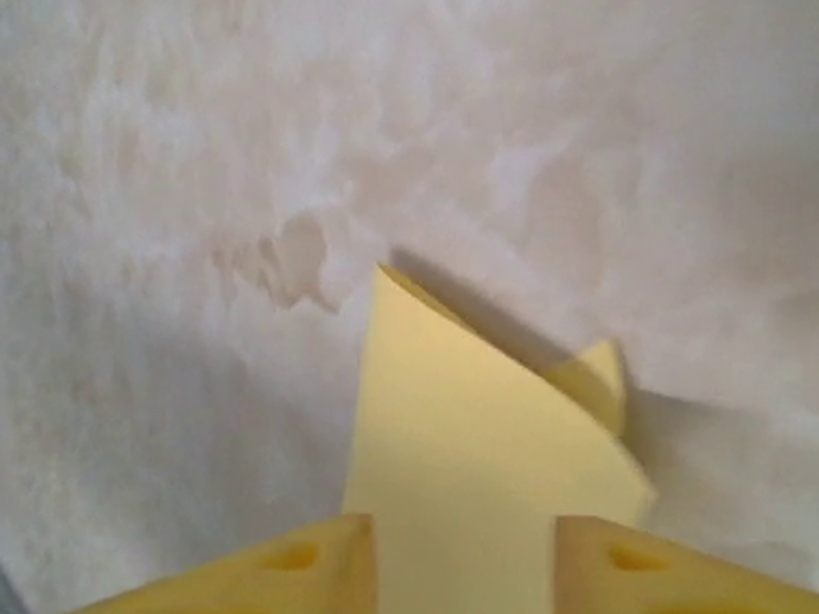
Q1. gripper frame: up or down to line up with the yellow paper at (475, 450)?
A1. Down.

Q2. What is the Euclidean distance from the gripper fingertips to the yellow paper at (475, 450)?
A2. Approximately 9.0 cm.

